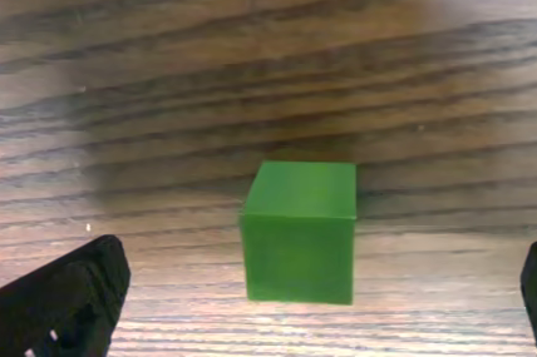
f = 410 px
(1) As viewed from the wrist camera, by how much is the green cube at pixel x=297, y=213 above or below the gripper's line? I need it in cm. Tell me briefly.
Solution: Move 1.7 centimeters up.
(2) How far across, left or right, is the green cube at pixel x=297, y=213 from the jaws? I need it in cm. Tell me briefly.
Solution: 0.6 centimeters to the left, approximately.
